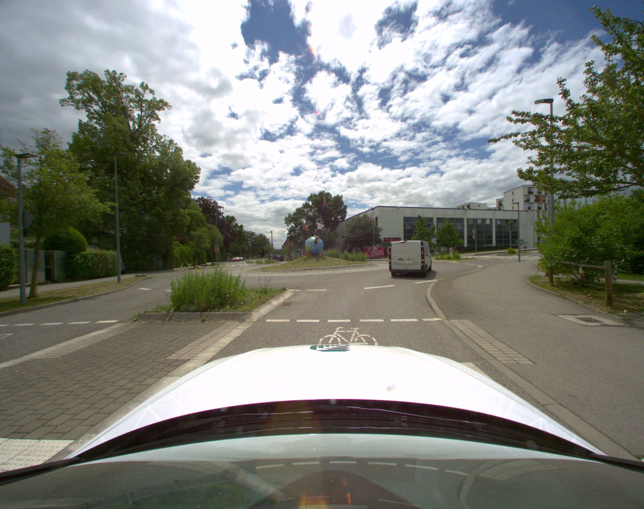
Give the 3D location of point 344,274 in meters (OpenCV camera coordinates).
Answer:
(1.11, 1.30, 15.07)

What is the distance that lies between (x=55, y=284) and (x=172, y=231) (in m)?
18.7

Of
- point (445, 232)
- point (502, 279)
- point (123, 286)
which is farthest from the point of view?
point (445, 232)

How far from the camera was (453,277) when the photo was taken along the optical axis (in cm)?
1088

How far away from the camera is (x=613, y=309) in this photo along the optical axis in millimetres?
5183

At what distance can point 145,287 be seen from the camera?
13445 millimetres

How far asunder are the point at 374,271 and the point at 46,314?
47.9ft

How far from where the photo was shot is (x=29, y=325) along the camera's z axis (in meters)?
5.79

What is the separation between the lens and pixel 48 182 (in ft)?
33.0

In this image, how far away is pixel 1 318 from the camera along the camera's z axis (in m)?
6.77

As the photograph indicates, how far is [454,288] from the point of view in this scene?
816 centimetres

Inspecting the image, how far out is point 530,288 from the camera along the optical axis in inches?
294

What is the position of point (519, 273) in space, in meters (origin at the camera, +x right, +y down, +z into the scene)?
(9.12, 0.95, 11.41)

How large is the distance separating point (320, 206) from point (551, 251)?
166 ft

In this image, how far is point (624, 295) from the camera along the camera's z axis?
19.6 ft

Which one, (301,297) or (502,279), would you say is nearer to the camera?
(301,297)

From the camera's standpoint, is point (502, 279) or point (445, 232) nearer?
point (502, 279)

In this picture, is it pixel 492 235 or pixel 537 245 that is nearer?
pixel 537 245

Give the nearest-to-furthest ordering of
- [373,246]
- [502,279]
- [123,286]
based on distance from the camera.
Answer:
[502,279]
[123,286]
[373,246]

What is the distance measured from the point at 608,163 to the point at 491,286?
13.8 ft

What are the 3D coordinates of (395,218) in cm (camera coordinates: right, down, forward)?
(1421, -694, 4926)

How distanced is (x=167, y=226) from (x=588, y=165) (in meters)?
35.1

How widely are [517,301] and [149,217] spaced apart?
33.5 meters
